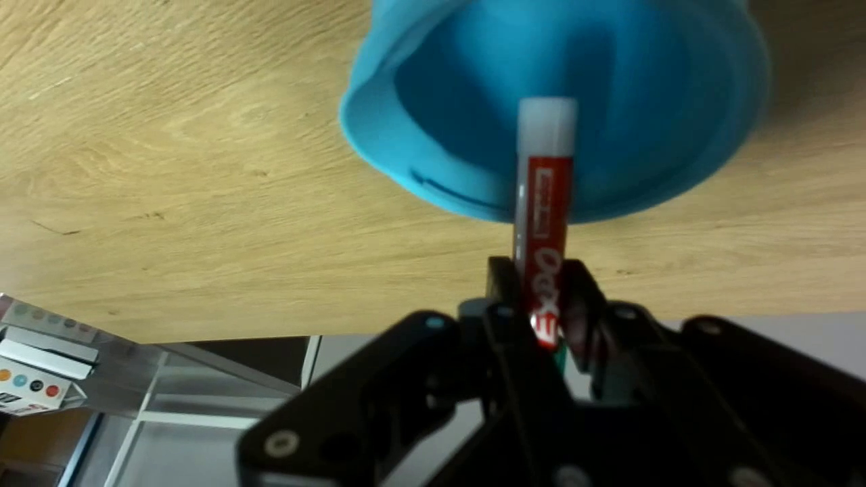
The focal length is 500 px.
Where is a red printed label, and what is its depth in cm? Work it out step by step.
Pixel: (549, 181)
Opposite edges: (525, 251), (563, 253)
Span in the image = sqrt((563 - 525)**2 + (253 - 251)**2) = 38 px
Physical span ~ 1.1 cm
Distance = focal length * physical span / span in the image = 500 * 1.1 / 38 = 14.5 cm
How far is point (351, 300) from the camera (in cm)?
46.2
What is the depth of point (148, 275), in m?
0.48
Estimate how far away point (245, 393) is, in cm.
113.7
